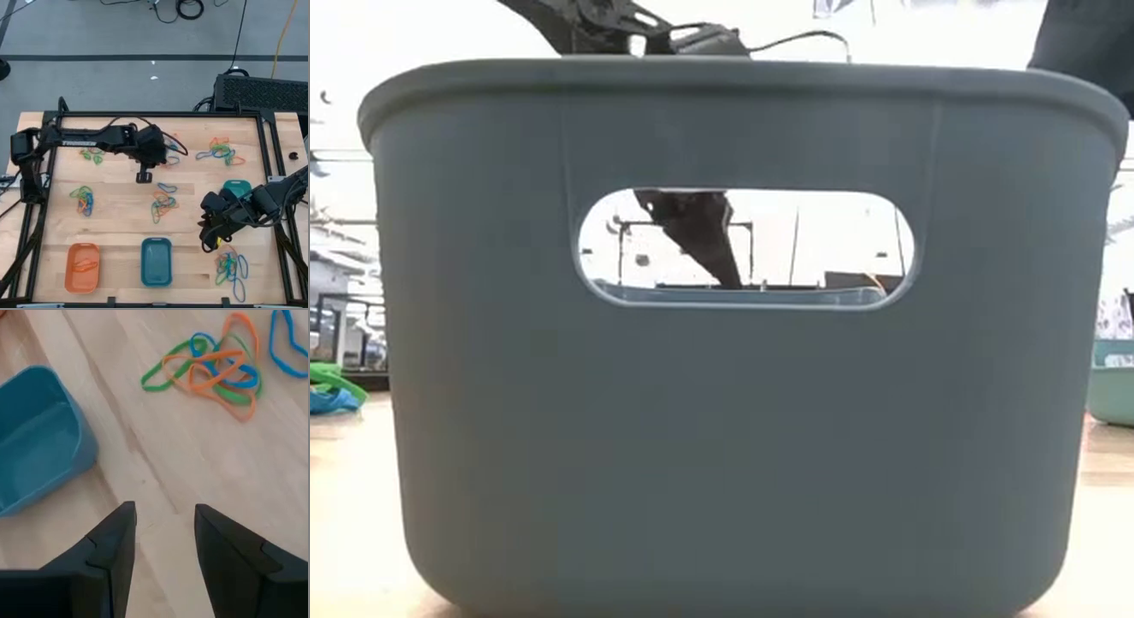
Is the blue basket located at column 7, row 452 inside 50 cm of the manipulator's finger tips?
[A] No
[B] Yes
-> B
